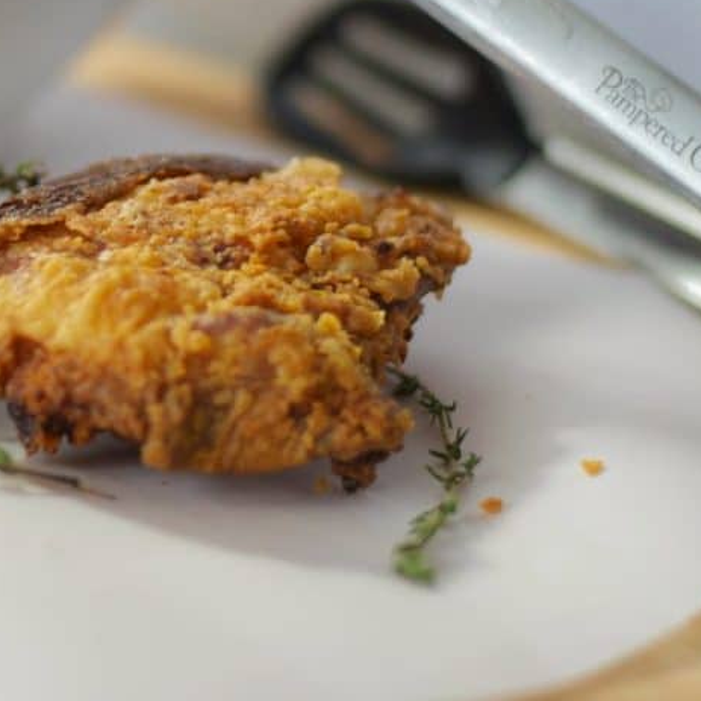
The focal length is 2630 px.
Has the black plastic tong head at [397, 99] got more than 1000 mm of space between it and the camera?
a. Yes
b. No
b.
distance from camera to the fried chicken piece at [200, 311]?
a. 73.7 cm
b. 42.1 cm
b.
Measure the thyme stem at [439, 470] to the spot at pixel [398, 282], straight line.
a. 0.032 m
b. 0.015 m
a.
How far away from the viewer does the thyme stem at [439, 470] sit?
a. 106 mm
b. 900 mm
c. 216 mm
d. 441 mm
d.
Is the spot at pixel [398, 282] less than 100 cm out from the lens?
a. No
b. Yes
b.
